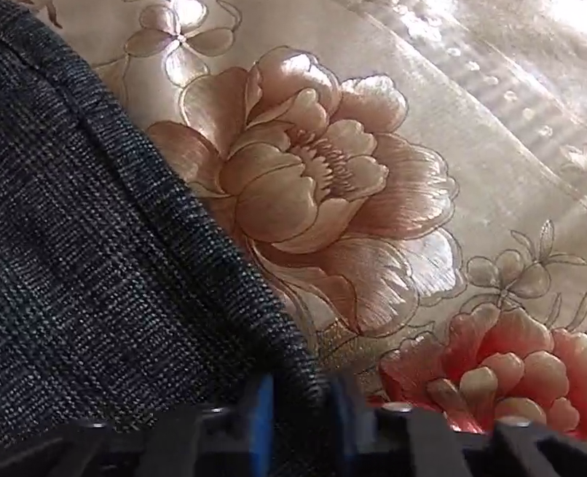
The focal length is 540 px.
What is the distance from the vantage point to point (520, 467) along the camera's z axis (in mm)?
72

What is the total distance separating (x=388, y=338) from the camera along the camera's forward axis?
0.16 m

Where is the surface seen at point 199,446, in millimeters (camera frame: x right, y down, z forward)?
(-15, 34, 84)

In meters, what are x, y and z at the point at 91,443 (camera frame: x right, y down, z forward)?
(-0.033, 0.033, 0.080)

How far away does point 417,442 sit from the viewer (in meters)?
0.08

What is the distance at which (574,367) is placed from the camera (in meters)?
0.16

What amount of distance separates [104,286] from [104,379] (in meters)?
0.03

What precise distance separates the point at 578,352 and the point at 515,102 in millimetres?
102

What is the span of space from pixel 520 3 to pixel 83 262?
0.732ft

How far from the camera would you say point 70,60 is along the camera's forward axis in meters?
0.18

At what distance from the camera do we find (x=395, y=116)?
19.7 centimetres

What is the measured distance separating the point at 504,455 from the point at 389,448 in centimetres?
2.0

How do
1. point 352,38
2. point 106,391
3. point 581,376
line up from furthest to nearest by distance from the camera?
point 352,38 > point 581,376 > point 106,391

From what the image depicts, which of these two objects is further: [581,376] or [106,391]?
[581,376]

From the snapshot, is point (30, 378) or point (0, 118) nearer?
point (30, 378)

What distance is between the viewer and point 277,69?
20.5 centimetres

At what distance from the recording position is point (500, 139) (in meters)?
0.19

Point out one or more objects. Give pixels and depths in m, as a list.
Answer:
- bedspread (526, 57): 0.214 m
